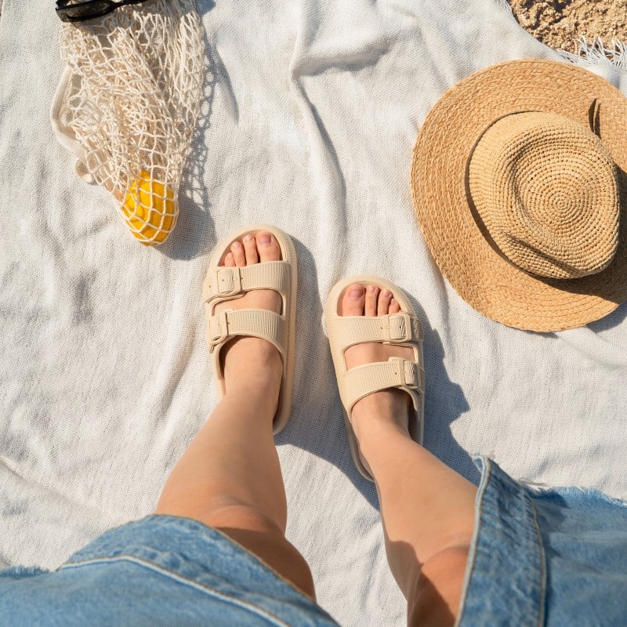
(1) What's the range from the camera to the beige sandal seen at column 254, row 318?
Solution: ~40.2 inches.
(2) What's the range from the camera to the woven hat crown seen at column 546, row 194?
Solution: ~37.1 inches.
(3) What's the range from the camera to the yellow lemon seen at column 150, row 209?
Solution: ~39.7 inches.
